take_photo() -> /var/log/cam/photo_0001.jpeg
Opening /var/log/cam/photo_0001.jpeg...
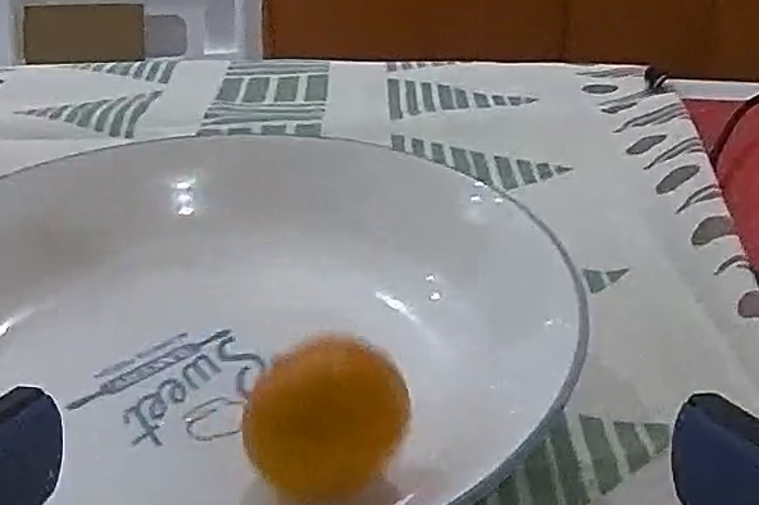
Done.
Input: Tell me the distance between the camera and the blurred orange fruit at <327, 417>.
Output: 19.5 cm
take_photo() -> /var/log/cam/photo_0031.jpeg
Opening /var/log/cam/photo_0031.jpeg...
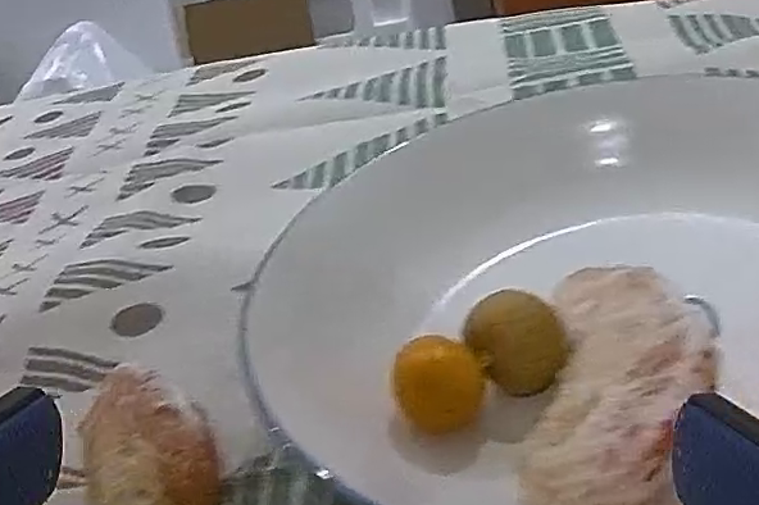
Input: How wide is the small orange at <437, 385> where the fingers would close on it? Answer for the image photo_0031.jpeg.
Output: 2.3 cm
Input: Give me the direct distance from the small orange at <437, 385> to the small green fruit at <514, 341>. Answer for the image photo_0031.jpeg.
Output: 2.2 cm
